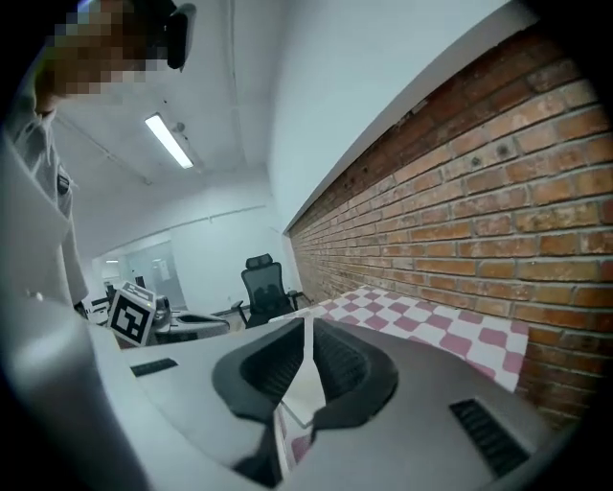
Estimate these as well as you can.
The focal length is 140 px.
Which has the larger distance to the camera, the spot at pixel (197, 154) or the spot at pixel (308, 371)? I'd go with the spot at pixel (197, 154).
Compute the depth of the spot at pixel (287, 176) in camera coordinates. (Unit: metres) Maybe 1.53 m.
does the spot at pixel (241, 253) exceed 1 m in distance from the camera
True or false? true
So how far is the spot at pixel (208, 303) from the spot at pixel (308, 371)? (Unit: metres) I'd say 3.31 m.
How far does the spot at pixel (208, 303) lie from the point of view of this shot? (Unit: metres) The spot at pixel (208, 303) sits about 2.65 m away.
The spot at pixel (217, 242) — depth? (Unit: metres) Its depth is about 2.80 m.
